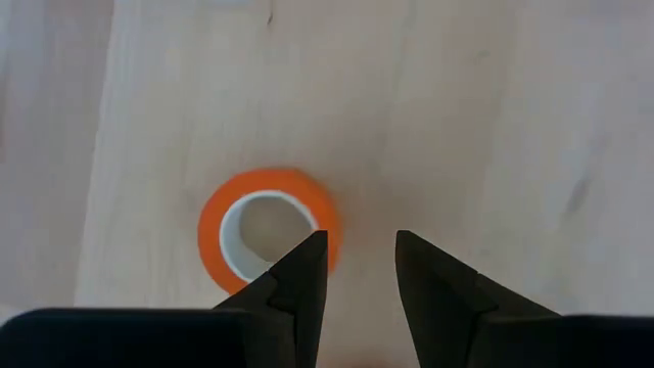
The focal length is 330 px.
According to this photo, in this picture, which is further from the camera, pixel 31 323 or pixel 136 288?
pixel 136 288

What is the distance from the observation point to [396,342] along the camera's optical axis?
17.0 cm

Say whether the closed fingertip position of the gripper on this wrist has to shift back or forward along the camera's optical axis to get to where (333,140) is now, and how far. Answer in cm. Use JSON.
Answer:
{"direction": "forward", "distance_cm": 5.0}

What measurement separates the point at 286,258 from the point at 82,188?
0.14 meters

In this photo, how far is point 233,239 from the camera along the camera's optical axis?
0.15 m

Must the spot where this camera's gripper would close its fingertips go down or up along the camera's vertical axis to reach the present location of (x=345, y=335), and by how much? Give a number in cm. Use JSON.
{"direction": "down", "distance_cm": 5.7}

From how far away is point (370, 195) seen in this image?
0.16m

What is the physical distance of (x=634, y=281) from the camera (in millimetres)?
165

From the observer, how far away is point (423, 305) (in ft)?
0.27

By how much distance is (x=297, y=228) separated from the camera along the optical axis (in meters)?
0.16

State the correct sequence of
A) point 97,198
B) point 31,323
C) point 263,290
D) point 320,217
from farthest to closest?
1. point 97,198
2. point 320,217
3. point 263,290
4. point 31,323

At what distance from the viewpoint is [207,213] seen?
0.473ft

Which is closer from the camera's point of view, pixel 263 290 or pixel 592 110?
pixel 263 290

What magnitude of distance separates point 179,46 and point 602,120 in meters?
0.21

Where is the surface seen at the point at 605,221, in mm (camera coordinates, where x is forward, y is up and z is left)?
(162, -17, -137)

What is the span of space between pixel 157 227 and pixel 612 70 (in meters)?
0.23

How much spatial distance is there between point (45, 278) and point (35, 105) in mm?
87

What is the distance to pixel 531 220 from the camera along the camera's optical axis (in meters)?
0.16

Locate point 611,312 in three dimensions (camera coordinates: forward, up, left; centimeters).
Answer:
(16.7, -6.4, -14.4)

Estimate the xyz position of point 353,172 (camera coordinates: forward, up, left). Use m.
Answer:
(0.161, 0.007, -0.011)

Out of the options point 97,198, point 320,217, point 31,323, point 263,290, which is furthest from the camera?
point 97,198

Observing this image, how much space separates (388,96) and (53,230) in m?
0.18

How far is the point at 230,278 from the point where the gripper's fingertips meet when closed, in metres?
0.07

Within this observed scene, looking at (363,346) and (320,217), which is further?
(363,346)

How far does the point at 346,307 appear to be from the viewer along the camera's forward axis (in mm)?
168

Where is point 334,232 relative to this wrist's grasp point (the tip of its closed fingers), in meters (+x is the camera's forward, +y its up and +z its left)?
(0.044, -0.002, 0.008)
